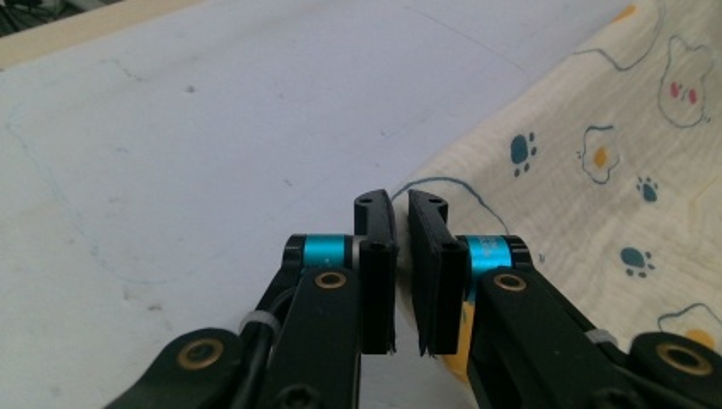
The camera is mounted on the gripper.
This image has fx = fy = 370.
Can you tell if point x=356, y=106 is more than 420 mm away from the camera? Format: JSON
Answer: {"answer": false}
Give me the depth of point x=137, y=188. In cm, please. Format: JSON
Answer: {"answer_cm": 19}
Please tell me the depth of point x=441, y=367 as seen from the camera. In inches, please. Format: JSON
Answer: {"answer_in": 6}
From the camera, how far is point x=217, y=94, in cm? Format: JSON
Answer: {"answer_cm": 24}
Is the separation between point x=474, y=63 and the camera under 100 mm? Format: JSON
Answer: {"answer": false}
